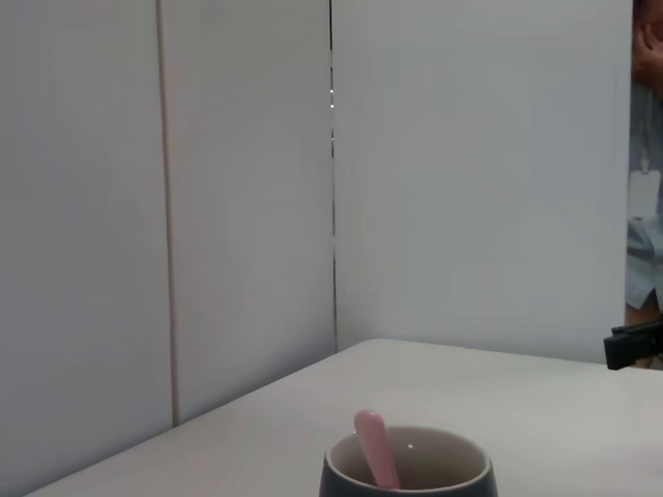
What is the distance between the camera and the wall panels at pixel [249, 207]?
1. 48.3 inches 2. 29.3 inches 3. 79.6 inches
2.
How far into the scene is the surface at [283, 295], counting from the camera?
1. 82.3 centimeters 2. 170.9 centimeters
1.
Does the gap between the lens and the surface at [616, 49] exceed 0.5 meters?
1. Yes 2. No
1.
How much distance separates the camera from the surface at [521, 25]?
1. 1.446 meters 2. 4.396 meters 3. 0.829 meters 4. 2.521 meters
3.
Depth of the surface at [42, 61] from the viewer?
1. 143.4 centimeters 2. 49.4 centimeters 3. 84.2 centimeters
2.
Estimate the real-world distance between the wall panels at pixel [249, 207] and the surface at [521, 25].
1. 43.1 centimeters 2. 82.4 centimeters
1.
